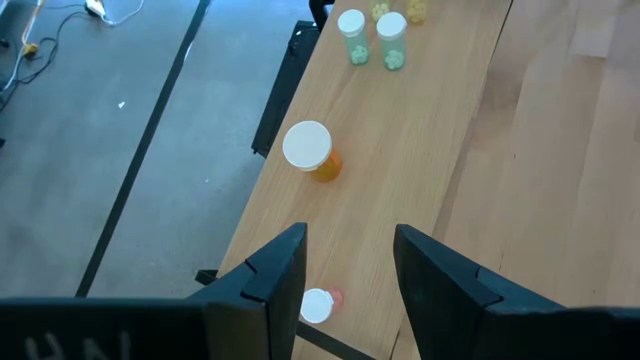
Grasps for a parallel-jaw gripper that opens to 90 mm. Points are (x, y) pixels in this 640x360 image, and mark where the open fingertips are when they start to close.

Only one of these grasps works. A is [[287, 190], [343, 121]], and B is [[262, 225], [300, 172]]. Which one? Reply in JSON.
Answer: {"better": "A", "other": "finger_hits_object"}

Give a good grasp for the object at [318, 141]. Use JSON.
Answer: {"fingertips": [[287, 175], [342, 135]]}

